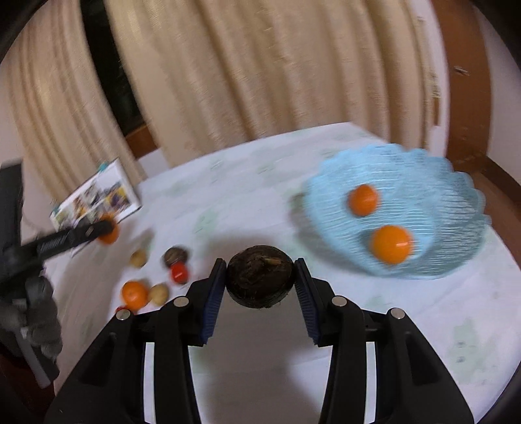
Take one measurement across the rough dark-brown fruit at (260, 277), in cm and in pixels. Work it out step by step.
Real size ≈ 3.7 cm
Edges: (260, 245), (260, 308)
Size in pixels = 308 − 245 = 63 px
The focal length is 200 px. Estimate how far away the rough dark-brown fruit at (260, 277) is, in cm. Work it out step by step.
Distance = focal length × real size / size in pixels = 200 × 3.7 / 63 = 11.7 cm
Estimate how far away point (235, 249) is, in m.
0.25
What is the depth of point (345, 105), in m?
0.64
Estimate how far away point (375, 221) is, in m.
0.21
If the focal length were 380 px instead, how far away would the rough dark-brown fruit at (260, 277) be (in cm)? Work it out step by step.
Distance = focal length × real size / size in pixels = 380 × 3.7 / 63 = 22.3 cm
